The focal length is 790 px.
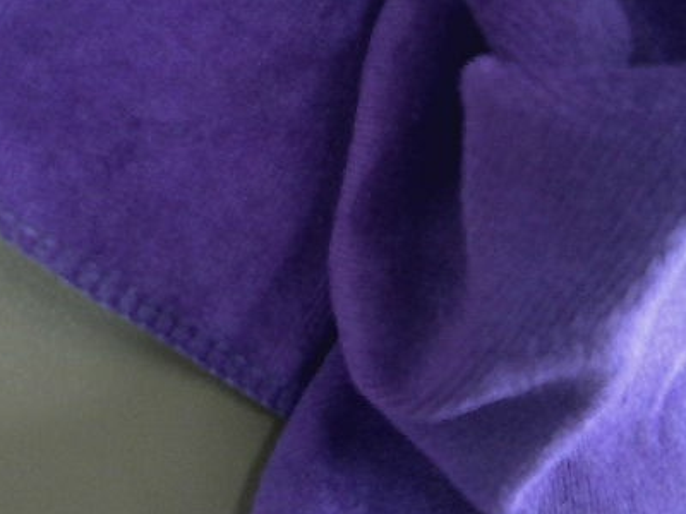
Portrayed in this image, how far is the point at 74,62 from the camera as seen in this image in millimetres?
128

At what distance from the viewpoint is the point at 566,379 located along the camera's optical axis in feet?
0.35

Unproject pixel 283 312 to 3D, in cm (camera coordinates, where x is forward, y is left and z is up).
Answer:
(14.7, 1.1, -1.0)

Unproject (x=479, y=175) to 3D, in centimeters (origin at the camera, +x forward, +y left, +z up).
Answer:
(9.8, -1.7, 1.0)

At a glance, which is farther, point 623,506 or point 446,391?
point 623,506

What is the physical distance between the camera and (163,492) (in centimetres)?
15.2

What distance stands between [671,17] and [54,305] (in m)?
0.11

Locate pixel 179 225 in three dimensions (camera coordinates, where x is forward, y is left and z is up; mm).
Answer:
(139, 29, 6)

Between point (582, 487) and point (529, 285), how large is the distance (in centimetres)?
6.0

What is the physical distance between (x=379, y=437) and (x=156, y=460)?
0.04 m

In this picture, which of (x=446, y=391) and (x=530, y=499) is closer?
(x=446, y=391)

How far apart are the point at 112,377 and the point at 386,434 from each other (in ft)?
0.17

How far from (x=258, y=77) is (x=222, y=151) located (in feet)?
0.05

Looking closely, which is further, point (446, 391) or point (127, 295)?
point (127, 295)

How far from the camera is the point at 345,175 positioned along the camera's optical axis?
0.436ft

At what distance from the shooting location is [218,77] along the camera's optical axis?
13.6 centimetres

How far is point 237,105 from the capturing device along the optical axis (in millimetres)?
138

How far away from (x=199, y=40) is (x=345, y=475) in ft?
0.27

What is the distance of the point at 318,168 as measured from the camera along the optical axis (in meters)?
0.14

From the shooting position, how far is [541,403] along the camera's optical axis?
11.5 centimetres

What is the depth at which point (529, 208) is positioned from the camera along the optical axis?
0.309ft
